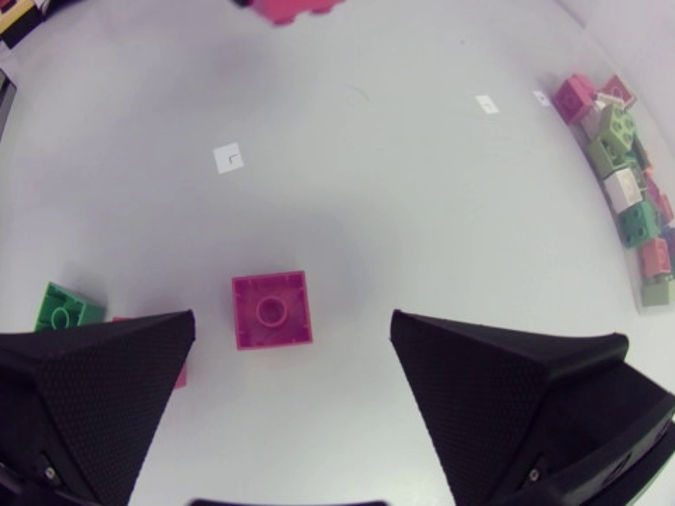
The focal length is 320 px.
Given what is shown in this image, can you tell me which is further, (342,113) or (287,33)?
(287,33)

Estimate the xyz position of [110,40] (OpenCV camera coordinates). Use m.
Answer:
(-0.213, -0.207, 0.198)

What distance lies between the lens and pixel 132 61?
0.191 m

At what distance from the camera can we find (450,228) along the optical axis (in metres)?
0.177

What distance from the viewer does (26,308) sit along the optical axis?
0.418 ft

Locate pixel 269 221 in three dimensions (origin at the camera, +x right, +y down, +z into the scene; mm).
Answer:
(-36, -17, 165)

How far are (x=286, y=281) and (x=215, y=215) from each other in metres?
0.058

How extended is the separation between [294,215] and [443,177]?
95mm

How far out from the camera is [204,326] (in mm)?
145

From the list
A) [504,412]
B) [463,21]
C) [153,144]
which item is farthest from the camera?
[463,21]

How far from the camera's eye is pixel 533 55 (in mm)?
259

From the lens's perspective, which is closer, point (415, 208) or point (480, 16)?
point (415, 208)

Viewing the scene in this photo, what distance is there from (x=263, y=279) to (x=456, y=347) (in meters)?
0.088

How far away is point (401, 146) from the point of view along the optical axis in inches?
7.46

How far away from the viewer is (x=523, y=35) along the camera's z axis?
0.272 m

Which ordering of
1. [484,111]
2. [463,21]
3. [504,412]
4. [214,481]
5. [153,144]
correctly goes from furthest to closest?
[463,21], [484,111], [153,144], [214,481], [504,412]

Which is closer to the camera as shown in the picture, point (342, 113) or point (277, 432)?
point (277, 432)

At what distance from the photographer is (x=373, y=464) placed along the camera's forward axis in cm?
13.6

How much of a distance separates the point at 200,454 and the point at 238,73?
0.240 m

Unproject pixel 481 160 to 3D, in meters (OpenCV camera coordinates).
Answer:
(0.099, -0.060, 0.196)

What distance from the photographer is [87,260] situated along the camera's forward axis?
14.4cm

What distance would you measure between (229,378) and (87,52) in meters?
0.321

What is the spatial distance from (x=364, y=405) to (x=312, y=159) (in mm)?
136
